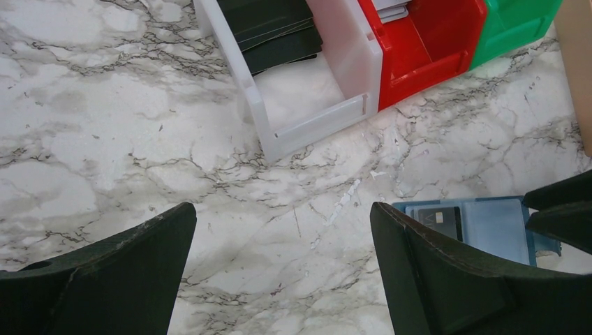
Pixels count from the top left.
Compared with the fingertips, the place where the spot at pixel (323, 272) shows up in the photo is lower.
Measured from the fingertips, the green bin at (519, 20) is 36 cm away.
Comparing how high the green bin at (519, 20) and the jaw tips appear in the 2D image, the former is higher.
